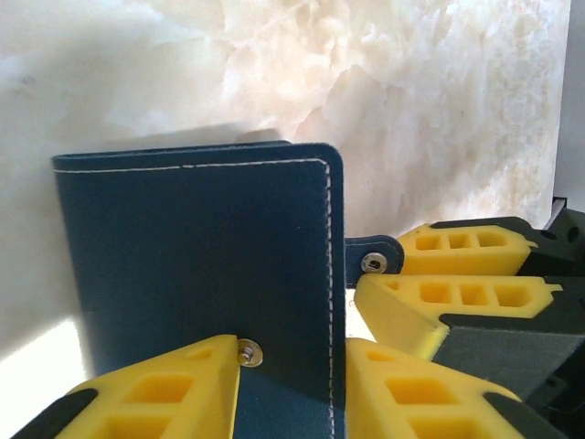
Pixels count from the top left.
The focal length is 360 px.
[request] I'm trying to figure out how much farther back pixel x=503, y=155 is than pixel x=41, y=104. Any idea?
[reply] 23.8 cm
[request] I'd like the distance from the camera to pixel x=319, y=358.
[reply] 9.0 cm
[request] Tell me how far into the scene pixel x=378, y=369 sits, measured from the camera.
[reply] 7.1 cm
